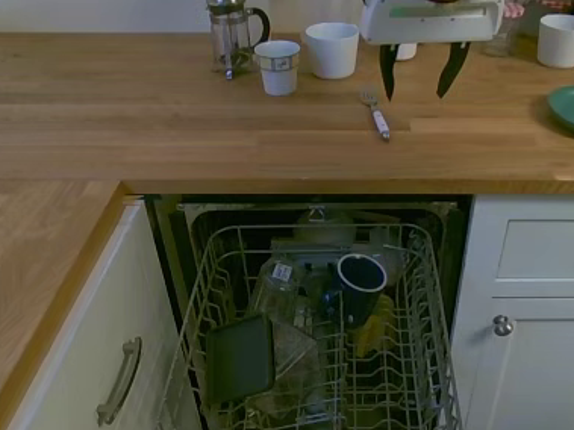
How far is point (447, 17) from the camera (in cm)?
81.0
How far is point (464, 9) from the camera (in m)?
0.811
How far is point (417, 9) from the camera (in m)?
0.793
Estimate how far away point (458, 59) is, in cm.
87.4
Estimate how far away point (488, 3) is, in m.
0.810
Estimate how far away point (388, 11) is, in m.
0.782
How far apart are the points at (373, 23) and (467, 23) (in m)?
0.137
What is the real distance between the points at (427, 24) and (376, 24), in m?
0.074
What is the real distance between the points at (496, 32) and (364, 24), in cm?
19.3
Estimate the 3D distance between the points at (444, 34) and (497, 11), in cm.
7.7
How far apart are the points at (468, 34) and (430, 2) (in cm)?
8.6
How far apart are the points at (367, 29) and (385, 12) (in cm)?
3.2
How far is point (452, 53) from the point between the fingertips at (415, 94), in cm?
8.1
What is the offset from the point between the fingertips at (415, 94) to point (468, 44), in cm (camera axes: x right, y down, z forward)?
6.9, -5.8, -5.6
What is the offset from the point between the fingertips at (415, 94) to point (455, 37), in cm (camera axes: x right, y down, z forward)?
4.5, -6.1, -8.0
